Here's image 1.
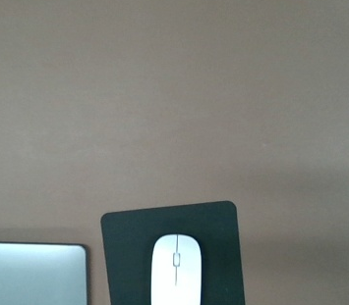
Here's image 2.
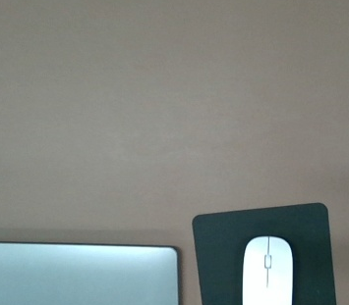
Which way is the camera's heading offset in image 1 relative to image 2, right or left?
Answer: right
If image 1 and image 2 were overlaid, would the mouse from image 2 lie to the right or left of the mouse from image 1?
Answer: right
